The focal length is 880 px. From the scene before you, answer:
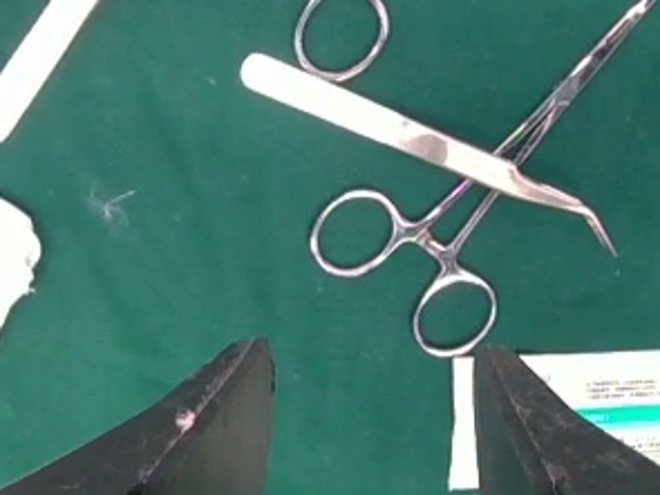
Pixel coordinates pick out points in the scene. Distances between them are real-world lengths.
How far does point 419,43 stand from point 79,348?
0.139 m

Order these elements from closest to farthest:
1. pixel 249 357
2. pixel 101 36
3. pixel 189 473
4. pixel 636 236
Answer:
pixel 189 473 < pixel 249 357 < pixel 101 36 < pixel 636 236

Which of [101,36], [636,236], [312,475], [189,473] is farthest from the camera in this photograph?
[312,475]

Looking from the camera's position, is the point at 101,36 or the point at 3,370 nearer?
the point at 101,36

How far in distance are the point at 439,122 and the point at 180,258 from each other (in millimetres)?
88

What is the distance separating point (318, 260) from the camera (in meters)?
0.270

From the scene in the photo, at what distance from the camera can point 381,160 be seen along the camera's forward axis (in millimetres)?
263

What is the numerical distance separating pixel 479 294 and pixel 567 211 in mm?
38

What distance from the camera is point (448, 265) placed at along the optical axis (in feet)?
0.893

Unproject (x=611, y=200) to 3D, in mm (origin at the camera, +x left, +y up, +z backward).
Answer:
(-88, 15, -267)

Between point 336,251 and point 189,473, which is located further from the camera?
point 336,251

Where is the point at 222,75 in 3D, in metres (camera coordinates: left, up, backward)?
(0.030, 0.049, -0.255)

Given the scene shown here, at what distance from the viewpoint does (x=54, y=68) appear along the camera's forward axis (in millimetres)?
253

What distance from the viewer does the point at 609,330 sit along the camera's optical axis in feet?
0.917

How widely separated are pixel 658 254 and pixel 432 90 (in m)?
0.090

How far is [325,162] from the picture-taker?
0.861ft

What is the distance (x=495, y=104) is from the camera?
0.848 feet

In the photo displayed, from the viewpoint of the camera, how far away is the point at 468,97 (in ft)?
0.846

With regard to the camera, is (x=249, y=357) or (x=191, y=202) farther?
(x=191, y=202)

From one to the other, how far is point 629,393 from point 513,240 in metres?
0.068

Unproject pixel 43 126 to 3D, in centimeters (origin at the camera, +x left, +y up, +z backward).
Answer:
(8.1, 3.4, -25.7)

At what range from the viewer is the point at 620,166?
265 millimetres

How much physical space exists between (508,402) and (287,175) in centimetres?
16.3
